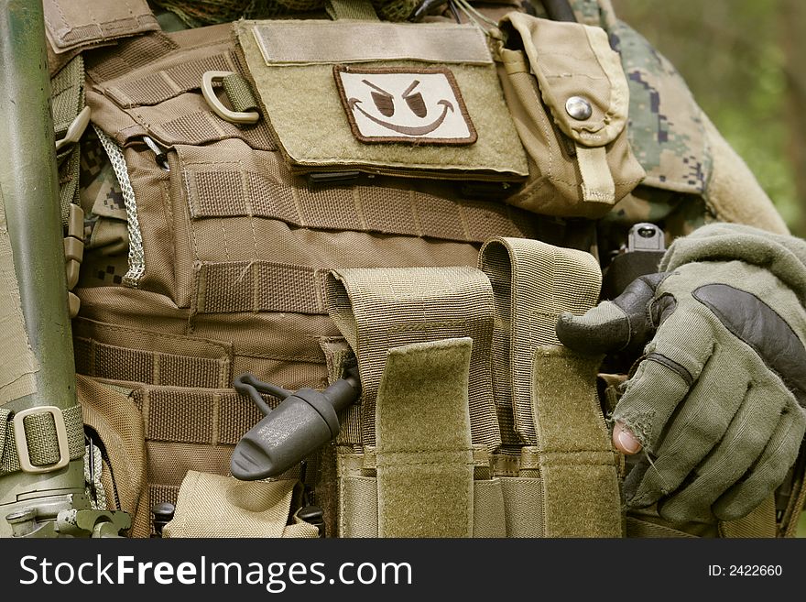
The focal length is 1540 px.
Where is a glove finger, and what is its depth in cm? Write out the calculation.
Pixel: (691, 432)
Edges: (640, 506), (732, 359)
Span in pixels = √((732 − 640)² + (506 − 359)²) = 173 px
Real span ≈ 8.2 cm
Distance = focal length × real span / span in pixels = 1540 × 8.2 / 173 = 73.0 cm
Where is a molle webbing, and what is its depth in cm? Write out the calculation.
Pixel: (331, 202)
Edges: (182, 175), (531, 233)
Span in pixels = √((531 − 182)² + (233 − 175)²) = 354 px
Real span ≈ 18.2 cm
Distance = focal length × real span / span in pixels = 1540 × 18.2 / 354 = 79.2 cm
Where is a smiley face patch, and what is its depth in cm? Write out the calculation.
Pixel: (405, 105)
Edges: (339, 91), (471, 122)
Span in pixels = √((471 − 339)² + (122 − 91)²) = 136 px
Real span ≈ 7.2 cm
Distance = focal length × real span / span in pixels = 1540 × 7.2 / 136 = 81.5 cm
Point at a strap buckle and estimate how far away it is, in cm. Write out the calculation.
Pixel: (25, 443)
Edges: (36, 407), (45, 472)
Span in pixels = √((45 − 36)² + (472 − 407)²) = 66 px
Real span ≈ 3.0 cm
Distance = focal length × real span / span in pixels = 1540 × 3.0 / 66 = 70.0 cm
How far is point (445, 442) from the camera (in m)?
0.751
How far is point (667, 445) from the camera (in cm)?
73.7
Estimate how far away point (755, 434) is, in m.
0.736
